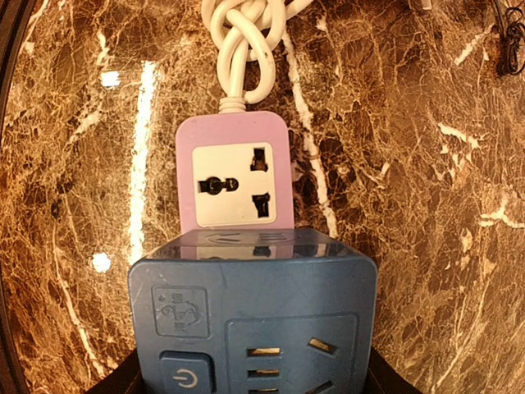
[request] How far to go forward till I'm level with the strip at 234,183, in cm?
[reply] 4.0 centimeters
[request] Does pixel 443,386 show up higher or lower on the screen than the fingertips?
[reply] lower
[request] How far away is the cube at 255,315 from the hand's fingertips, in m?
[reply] 0.049 meters
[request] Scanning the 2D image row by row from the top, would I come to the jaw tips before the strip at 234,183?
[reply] no
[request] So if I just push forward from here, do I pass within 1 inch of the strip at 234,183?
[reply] no
